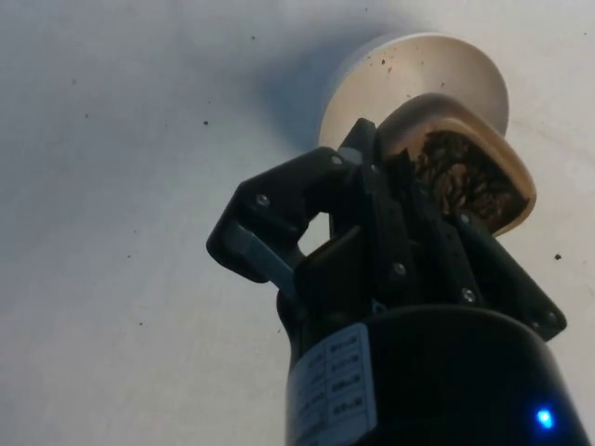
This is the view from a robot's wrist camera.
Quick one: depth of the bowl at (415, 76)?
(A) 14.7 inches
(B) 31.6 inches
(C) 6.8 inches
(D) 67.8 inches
(A) 14.7 inches
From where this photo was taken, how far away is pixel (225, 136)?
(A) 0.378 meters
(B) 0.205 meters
(A) 0.378 meters
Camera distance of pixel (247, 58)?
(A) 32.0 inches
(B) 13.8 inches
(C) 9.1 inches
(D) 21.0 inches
(B) 13.8 inches
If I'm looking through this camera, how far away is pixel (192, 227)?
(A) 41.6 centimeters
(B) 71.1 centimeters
(A) 41.6 centimeters
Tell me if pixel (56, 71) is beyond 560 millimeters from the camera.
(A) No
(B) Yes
(A) No
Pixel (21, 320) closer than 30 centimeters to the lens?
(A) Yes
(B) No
(B) No
